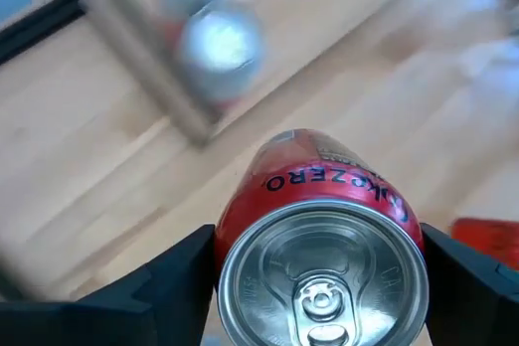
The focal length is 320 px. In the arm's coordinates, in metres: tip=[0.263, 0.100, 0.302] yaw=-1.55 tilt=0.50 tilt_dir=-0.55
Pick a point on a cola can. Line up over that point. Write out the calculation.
Cola can: pixel (322, 286)
Where the gripper would land: (301, 238)
Error right in the picture ~ -0.004 m
Error up in the picture ~ -0.010 m
Picture right, in the arm's axes = (cos(yaw), sin(yaw)) = (cos(-1.55), sin(-1.55)) = (0.021, -1.000)
Picture up, in the arm's axes = (-sin(yaw), cos(yaw)) = (1.000, 0.021)
Move = error right * picture right + error up * picture up = -0.004 * (0.021, -1.000) + (-0.010) * (1.000, 0.021) = (-0.010, 0.004) m
Goal = tip + move = (0.263, 0.100) + (-0.010, 0.004) = (0.253, 0.104) m
Length of the move = sqrt((-0.010)**2 + 0.004**2) = 0.011 m
Lined up before the move (within 0.02 m)? 0.011 < 0.02, so yes
